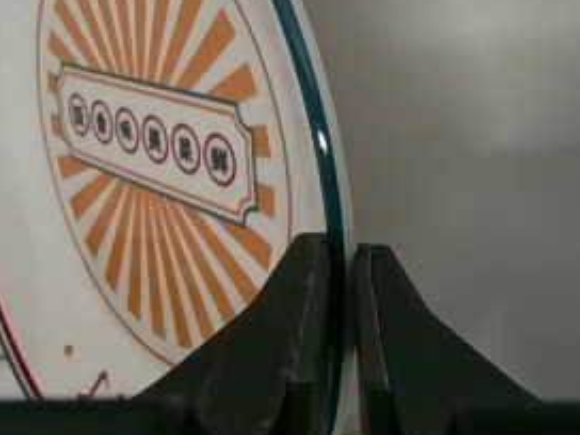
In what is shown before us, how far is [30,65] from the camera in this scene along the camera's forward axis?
24.5 centimetres

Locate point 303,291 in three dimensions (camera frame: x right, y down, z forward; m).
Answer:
(0.002, 0.010, 0.114)

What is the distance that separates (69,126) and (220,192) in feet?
0.211

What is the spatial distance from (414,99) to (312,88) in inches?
1.39

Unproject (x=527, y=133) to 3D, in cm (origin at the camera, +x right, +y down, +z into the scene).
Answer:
(4.7, -1.7, 16.4)

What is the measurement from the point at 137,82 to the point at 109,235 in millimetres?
54

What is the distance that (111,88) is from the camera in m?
0.222

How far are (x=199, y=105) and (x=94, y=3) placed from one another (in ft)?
0.140

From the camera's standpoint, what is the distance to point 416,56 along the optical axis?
17.2 cm

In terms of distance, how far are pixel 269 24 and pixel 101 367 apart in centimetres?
14.1

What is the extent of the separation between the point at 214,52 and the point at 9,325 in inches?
5.70

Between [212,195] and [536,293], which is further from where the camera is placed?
[212,195]

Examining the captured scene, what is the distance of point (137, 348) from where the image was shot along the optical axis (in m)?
0.256

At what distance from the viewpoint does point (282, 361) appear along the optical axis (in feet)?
0.296

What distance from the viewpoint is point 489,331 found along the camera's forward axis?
0.630ft

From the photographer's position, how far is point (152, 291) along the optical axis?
24.0 centimetres

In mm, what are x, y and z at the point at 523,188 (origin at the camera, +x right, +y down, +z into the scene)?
(48, -6, 170)

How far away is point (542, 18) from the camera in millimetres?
151

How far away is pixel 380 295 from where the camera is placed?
0.366ft

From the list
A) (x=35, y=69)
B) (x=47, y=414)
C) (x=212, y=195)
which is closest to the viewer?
(x=47, y=414)

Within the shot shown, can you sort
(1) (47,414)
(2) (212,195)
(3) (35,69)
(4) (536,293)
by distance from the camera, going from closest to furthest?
(1) (47,414) → (4) (536,293) → (2) (212,195) → (3) (35,69)

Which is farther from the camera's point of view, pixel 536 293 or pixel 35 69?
pixel 35 69

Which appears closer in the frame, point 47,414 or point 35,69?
point 47,414
